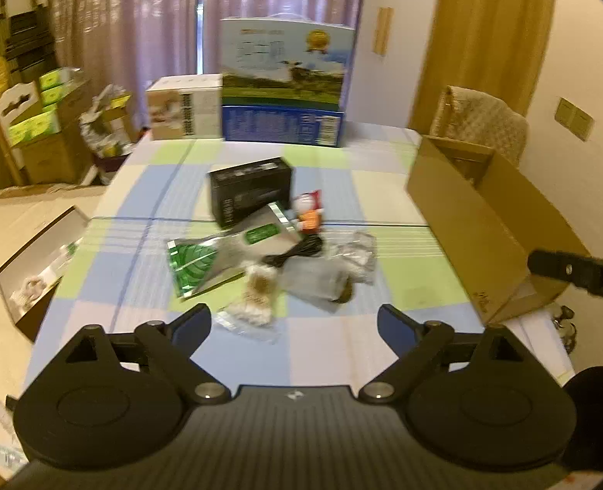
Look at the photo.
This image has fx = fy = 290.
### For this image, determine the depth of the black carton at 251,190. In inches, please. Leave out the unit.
16.5

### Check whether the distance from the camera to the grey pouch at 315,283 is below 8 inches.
No.

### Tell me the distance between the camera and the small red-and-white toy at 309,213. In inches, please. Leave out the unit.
17.2

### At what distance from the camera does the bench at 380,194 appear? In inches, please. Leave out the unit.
21.9

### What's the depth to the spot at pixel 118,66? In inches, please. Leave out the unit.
46.8

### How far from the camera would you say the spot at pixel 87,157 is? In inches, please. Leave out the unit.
39.1

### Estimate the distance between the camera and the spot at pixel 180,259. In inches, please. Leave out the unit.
13.8

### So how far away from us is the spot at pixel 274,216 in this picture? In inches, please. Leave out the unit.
16.9

